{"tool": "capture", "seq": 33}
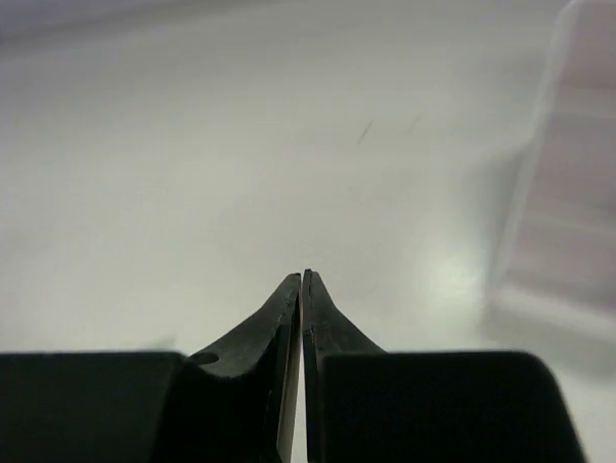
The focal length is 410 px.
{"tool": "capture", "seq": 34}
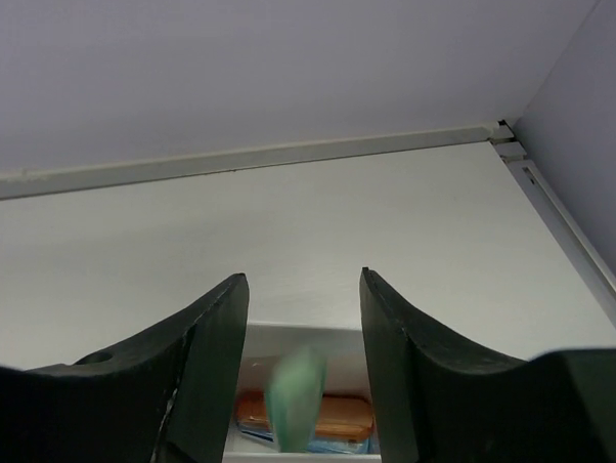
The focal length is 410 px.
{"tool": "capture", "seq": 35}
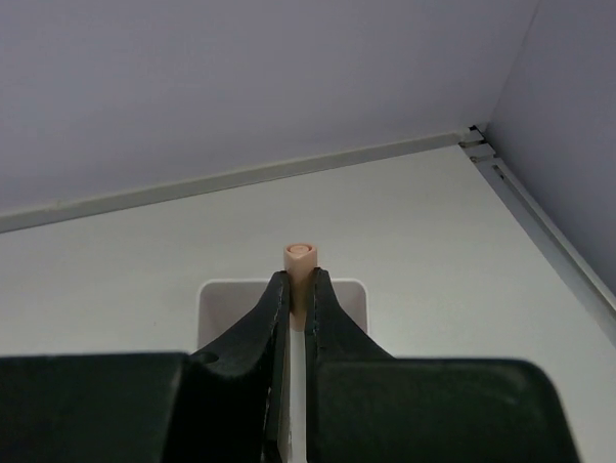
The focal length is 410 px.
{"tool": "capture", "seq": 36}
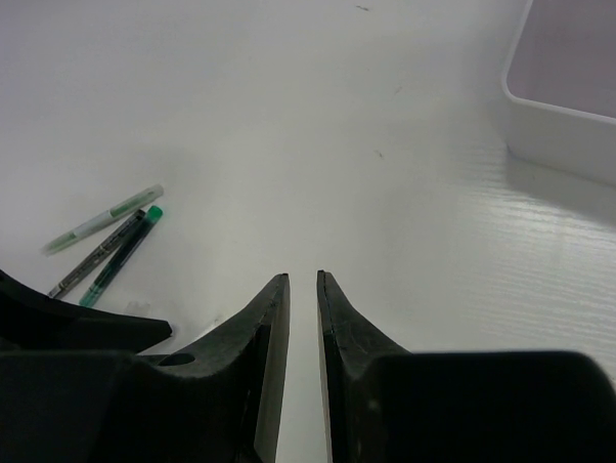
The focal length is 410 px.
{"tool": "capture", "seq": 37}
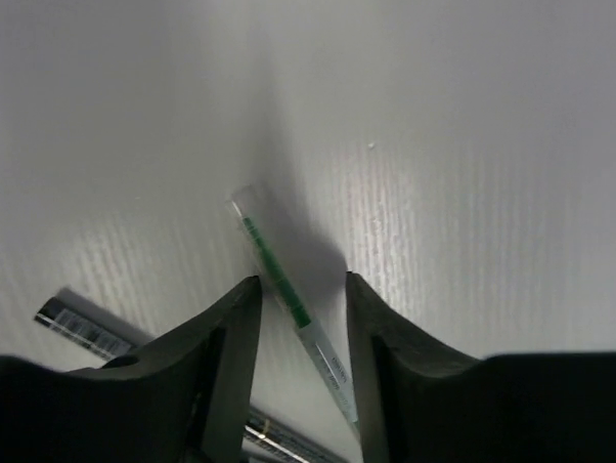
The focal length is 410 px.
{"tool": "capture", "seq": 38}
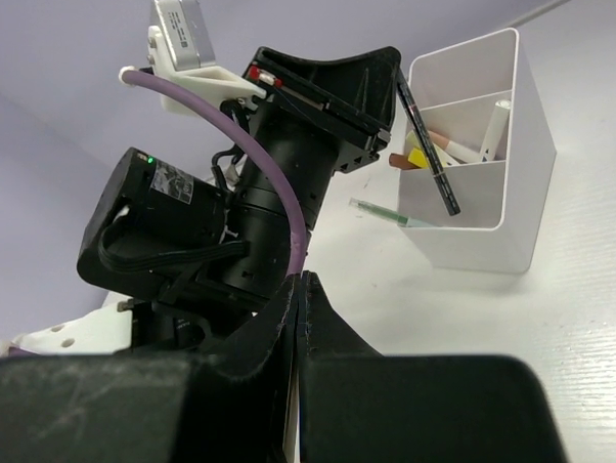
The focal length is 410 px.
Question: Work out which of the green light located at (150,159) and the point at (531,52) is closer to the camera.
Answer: green light located at (150,159)

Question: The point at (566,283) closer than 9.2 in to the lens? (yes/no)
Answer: no

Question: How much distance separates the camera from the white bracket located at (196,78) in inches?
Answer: 8.5

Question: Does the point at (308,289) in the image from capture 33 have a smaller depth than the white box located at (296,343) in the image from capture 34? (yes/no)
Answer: yes

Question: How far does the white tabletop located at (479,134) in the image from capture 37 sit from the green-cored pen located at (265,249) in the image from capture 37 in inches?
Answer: 3.6

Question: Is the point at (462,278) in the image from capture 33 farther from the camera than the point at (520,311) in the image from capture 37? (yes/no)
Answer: yes

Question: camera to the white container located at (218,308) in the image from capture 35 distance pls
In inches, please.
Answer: 9.2

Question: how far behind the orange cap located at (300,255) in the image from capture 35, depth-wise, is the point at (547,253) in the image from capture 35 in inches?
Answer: 10.7

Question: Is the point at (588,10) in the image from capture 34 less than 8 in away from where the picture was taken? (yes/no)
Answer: no

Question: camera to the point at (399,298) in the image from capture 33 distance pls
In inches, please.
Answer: 12.1

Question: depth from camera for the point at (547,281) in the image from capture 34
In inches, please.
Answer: 14.1

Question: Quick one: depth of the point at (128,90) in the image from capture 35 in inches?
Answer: 15.0

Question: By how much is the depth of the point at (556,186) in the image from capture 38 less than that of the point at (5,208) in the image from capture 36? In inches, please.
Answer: 3.1

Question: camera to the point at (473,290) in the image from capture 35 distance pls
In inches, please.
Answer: 14.8

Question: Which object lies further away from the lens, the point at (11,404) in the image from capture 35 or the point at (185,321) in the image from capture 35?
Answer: point at (185,321) in the image from capture 35

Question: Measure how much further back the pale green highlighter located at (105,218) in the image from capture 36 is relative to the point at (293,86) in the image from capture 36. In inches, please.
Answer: 2.3

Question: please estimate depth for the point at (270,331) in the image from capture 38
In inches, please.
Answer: 3.6

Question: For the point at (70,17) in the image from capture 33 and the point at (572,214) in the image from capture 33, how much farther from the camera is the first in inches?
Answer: 9.9

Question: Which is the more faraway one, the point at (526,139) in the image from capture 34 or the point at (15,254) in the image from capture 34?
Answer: point at (526,139) in the image from capture 34

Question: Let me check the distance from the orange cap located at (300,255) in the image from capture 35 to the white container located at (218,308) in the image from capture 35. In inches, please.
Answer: 4.3

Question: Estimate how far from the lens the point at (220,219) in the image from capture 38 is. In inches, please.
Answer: 8.7

